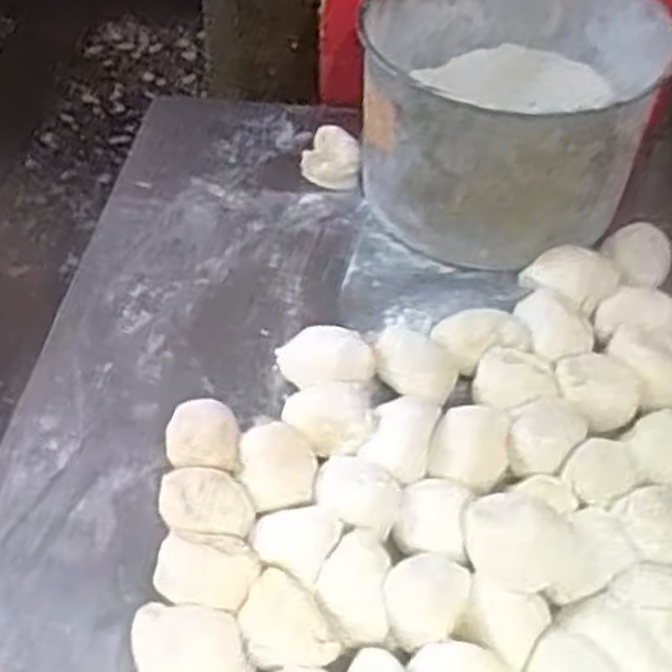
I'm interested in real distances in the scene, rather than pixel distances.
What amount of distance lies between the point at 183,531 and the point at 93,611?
6.9 centimetres

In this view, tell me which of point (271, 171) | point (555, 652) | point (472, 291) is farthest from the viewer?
point (271, 171)

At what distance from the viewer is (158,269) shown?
0.656 m

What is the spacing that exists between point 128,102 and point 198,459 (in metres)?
1.888

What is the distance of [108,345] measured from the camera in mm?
617

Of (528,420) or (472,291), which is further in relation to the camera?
(472,291)

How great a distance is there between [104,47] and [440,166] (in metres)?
1.922

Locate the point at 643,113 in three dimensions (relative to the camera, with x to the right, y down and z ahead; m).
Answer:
(0.188, -0.136, 0.560)

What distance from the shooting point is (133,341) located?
61.9 cm

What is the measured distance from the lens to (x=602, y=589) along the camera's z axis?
464 mm

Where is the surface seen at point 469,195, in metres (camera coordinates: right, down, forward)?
(0.087, -0.092, 0.598)

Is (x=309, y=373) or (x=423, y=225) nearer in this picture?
(x=309, y=373)

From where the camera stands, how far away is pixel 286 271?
66.2 cm

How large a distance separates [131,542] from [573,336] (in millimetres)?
305

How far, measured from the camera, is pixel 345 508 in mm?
493

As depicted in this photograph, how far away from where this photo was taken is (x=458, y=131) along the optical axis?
571mm

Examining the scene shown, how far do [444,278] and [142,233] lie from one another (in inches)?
9.06

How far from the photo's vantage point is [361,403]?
1.789ft

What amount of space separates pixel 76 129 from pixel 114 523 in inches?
70.49

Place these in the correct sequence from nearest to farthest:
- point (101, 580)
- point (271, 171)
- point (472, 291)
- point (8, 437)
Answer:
point (101, 580), point (8, 437), point (472, 291), point (271, 171)

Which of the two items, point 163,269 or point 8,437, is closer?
point 8,437

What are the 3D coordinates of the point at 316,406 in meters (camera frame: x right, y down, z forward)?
(-0.012, 0.043, 0.553)

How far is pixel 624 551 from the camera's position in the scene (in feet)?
1.546
